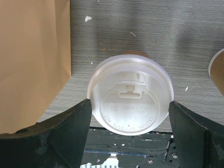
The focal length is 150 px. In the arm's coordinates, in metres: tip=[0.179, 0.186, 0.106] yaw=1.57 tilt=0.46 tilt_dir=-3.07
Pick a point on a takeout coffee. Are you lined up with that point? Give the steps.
Takeout coffee: pixel (130, 87)
Spot straight below the gripper: (130, 104)
Offset right in the image ≈ 0.001 m
Offset up in the image ≈ 0.020 m
Image right, in the arm's axes = (cos(yaw), sin(yaw)) = (cos(1.57), sin(1.57)) = (0.001, 1.000)
Image up, in the arm's axes = (-sin(yaw), cos(yaw)) = (-1.000, 0.001)
Move = offset right × image right + offset up × image up = 0.001 × (0.001, 1.000) + 0.020 × (-1.000, 0.001) = (-0.020, 0.001) m
Target = tip + move = (0.179, 0.186) + (-0.020, 0.001) = (0.159, 0.187) m
Distance to move = √((-0.020)² + 0.001²) = 0.02002 m
Lined up (within 0.02 m)? 0.02002 ≥ 0.02, so no
